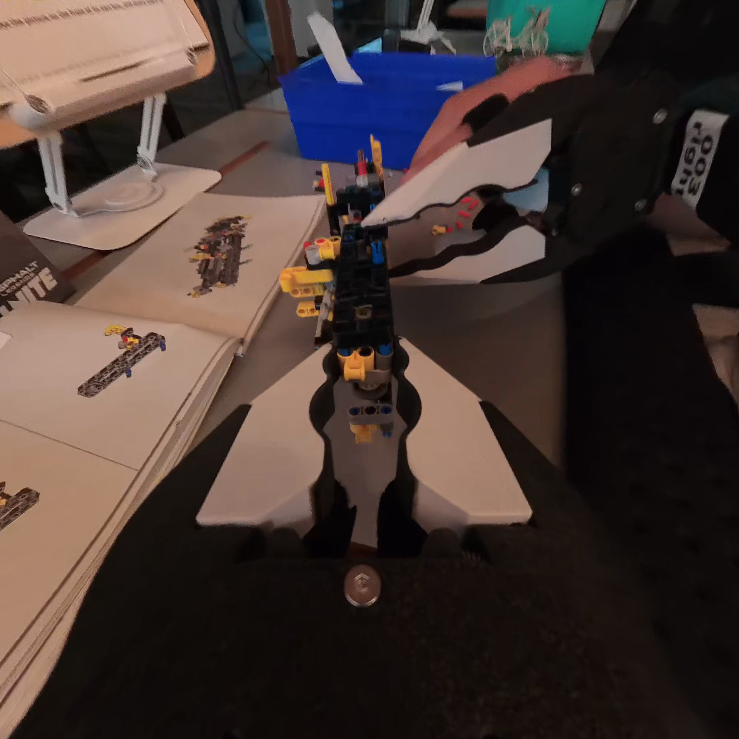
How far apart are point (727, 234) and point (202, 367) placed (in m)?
0.30

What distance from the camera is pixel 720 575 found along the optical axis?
0.499 feet

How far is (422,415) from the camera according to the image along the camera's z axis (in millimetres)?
90

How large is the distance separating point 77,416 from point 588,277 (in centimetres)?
44.2

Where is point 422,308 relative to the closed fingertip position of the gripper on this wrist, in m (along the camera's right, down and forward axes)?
(0.051, -0.045, 0.148)

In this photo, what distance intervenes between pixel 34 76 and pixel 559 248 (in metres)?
0.45

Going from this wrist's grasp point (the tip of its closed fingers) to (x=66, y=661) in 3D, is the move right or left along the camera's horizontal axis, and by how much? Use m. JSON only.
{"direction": "left", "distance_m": 0.044}

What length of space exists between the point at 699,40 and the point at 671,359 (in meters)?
1.19

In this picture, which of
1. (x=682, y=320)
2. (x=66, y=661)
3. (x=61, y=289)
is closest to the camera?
(x=66, y=661)

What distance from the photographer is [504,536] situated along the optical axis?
0.198 ft

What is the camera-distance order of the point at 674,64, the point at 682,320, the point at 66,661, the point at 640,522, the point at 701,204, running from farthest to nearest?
the point at 674,64
the point at 682,320
the point at 640,522
the point at 701,204
the point at 66,661

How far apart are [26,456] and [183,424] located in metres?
0.10

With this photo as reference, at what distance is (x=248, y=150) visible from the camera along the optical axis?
1.795ft

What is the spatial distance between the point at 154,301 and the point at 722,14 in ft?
4.64

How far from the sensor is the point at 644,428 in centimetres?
20.0

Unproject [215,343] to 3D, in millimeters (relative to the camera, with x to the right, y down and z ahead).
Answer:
(-126, -21, 254)

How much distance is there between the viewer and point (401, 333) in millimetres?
282

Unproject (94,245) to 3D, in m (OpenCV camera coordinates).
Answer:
(-0.327, -0.147, 0.369)

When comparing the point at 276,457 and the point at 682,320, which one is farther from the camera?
the point at 682,320

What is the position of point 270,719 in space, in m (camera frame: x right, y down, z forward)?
(-0.012, 0.043, 0.038)

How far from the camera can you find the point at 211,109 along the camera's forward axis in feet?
9.88

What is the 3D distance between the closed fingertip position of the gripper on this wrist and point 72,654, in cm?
12.9

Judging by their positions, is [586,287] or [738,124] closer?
[738,124]

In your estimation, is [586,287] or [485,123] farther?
[586,287]

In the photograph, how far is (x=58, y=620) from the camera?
0.534 feet

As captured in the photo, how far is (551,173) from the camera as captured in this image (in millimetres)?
173

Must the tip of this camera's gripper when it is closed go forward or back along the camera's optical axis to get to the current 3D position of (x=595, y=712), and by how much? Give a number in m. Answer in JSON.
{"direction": "back", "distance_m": 0.114}
